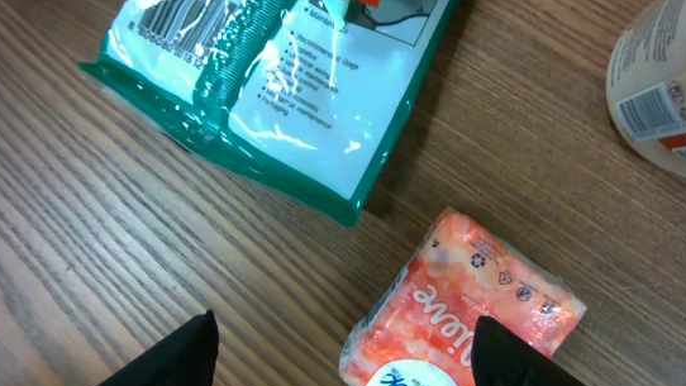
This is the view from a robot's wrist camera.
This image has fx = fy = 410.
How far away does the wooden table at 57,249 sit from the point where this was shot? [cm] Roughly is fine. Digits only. 21
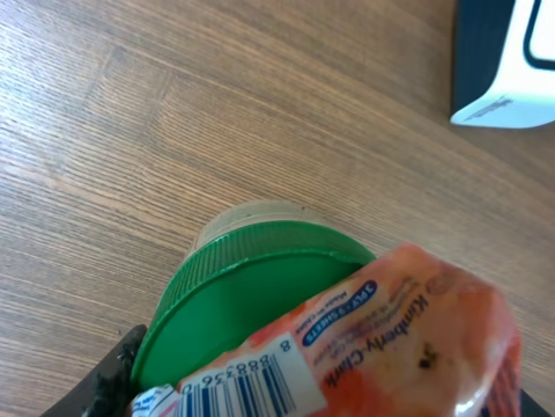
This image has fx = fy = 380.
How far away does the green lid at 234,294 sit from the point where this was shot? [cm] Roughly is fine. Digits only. 8
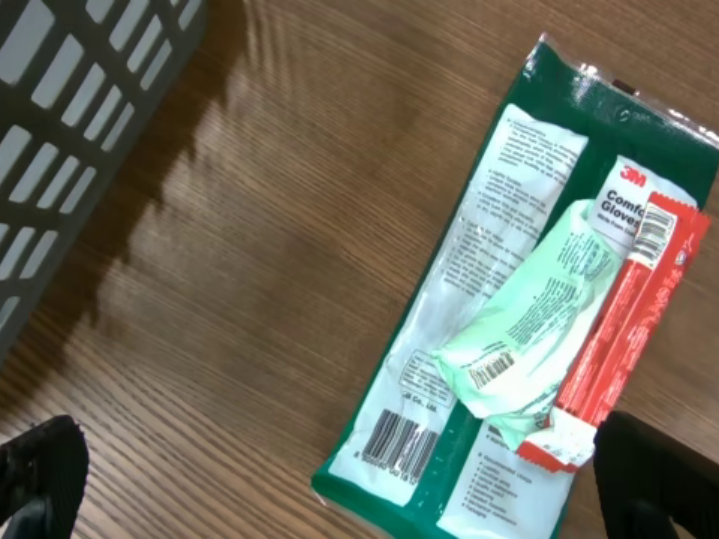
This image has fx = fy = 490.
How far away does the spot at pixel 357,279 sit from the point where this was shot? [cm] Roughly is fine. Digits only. 29
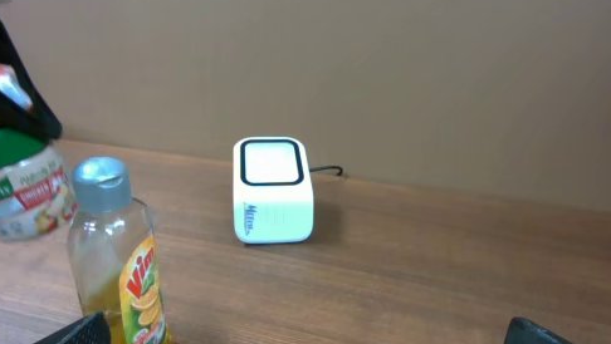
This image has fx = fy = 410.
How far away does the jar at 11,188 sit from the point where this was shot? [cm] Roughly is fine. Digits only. 27
